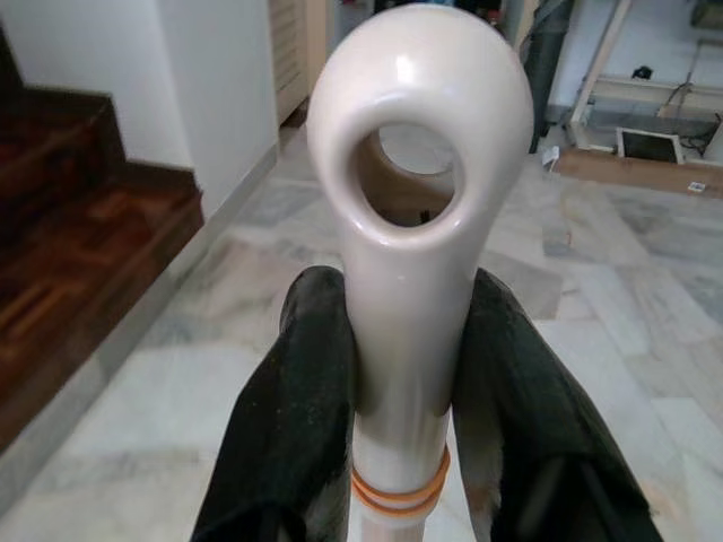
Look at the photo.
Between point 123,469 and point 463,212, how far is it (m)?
About 0.94 meters apart.
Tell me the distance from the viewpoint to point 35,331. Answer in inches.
Roughly 31 inches.
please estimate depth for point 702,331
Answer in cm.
Somewhere near 113 centimeters.
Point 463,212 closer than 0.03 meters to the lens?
No.
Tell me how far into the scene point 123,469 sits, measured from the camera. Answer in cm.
About 81 centimeters.
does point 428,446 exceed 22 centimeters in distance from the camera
No.
